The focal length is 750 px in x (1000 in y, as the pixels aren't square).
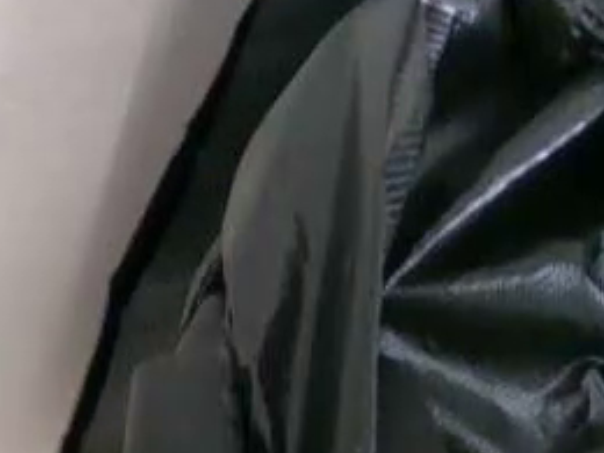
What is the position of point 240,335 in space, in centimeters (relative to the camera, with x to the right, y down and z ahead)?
(-0.9, 1.2, 11.0)

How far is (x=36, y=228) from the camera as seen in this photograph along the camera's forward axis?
353 millimetres

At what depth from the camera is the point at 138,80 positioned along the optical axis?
0.339 m

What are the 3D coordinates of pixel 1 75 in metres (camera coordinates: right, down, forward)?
(-0.126, -0.047, 0.306)

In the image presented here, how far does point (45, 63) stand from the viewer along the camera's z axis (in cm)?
31.3

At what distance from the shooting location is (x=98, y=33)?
318 millimetres

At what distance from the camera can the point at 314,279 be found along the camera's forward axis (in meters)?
0.111

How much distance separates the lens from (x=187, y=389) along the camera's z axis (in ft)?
0.350

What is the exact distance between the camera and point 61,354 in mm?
399

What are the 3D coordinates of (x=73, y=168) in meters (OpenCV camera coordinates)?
(-0.108, -0.020, 0.345)

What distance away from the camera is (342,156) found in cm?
11.6

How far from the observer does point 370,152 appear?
0.115 metres
